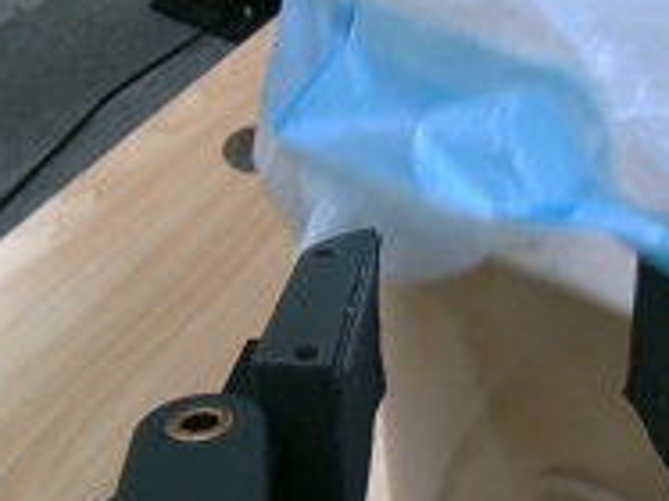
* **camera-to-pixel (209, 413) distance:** 2.9 in.
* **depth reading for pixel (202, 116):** 23.0 in.
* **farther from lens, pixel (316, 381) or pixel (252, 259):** Pixel (252, 259).
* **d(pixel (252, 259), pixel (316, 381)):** 16.7 in.
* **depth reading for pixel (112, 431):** 16.7 in.
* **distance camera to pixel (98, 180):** 21.4 in.
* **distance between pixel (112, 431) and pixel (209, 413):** 14.8 in.
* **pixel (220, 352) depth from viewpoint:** 17.8 in.
